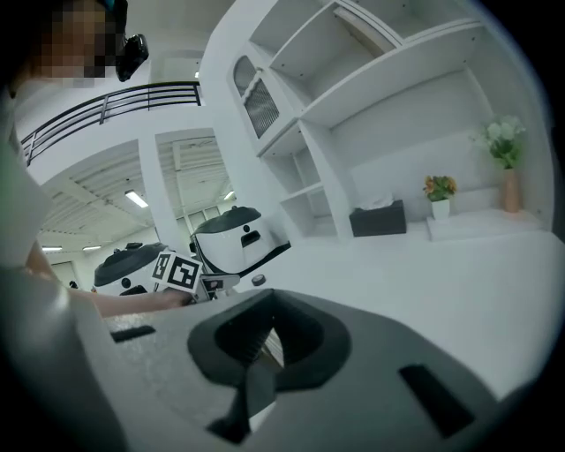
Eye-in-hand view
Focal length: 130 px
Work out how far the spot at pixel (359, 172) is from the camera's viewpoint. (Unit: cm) Looks like 51.8 centimeters.
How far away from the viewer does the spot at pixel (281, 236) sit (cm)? Roughly 115.4 centimeters.
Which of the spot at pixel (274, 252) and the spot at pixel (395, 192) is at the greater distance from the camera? The spot at pixel (274, 252) sits farther back.
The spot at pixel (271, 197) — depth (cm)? Looks like 106.4 centimeters.
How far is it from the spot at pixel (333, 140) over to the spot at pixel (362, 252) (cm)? They're about 49.8 centimeters apart.
